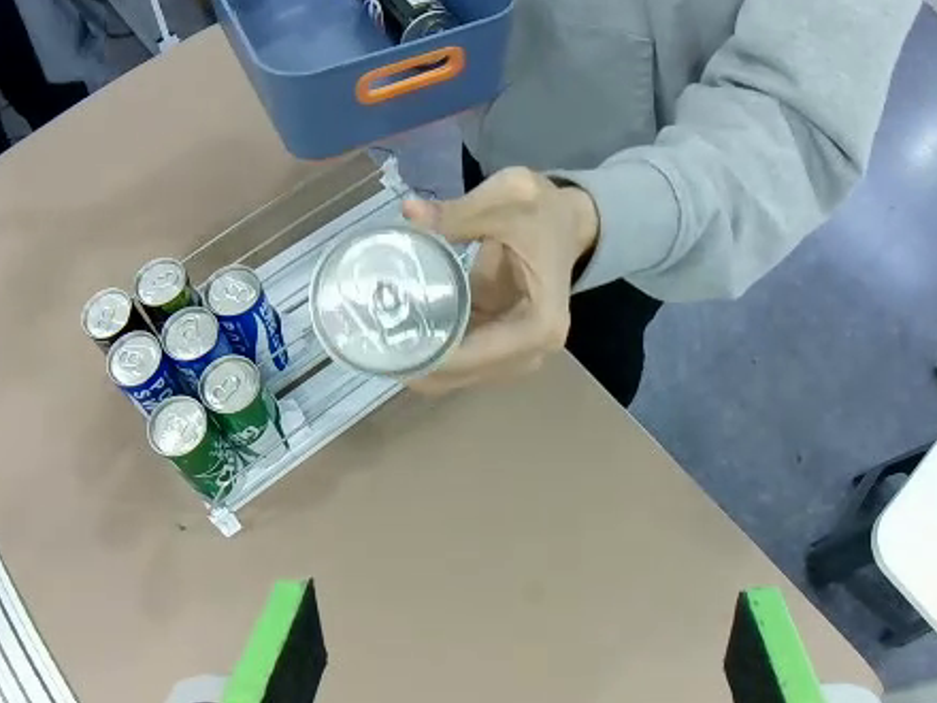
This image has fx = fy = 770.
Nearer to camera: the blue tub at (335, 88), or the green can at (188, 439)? Should be the blue tub.
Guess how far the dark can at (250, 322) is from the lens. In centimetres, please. Depth: 64.0 centimetres.
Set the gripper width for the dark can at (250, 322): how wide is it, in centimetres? Close to 4.7 centimetres.
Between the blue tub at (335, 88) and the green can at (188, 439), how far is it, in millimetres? The distance is about 292 millimetres.
